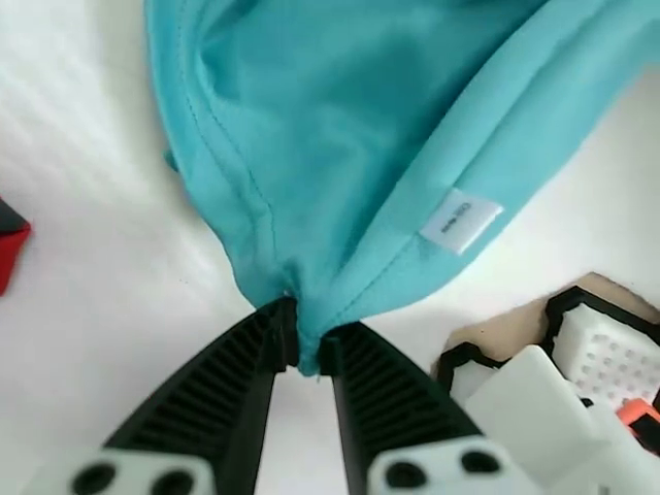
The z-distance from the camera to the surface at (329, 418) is 231 millimetres.
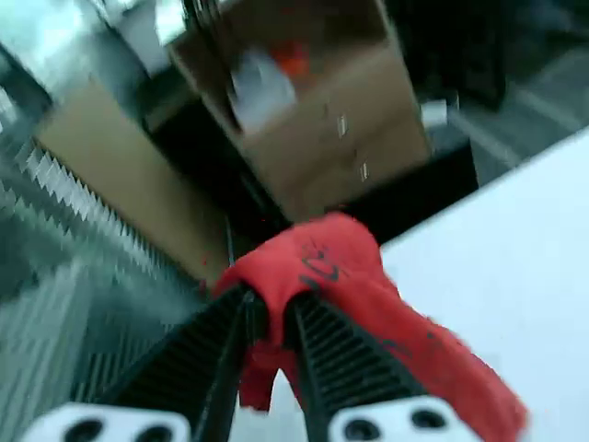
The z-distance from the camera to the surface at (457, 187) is 1145 millimetres.
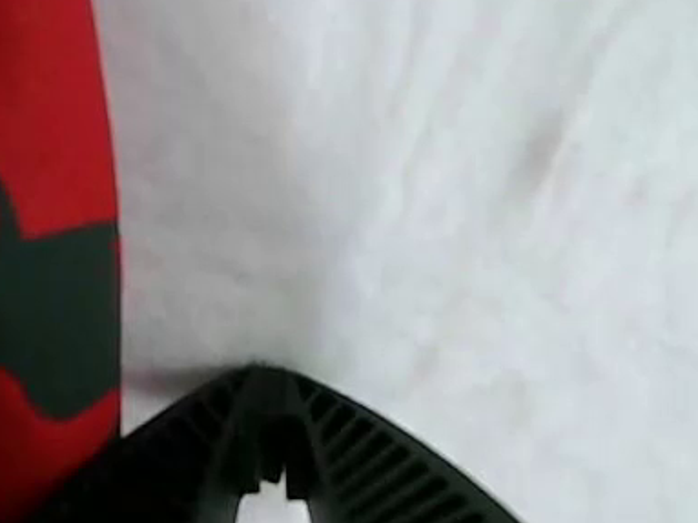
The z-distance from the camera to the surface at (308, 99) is 125 millimetres.
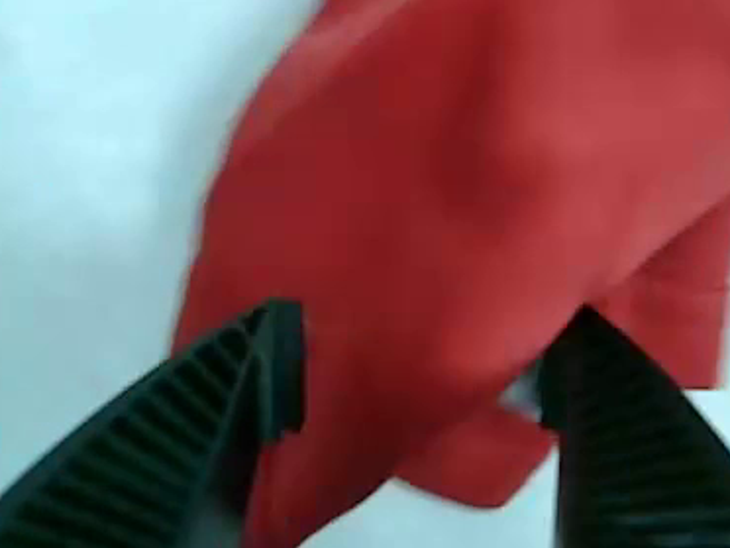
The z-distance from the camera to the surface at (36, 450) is 188 millimetres.
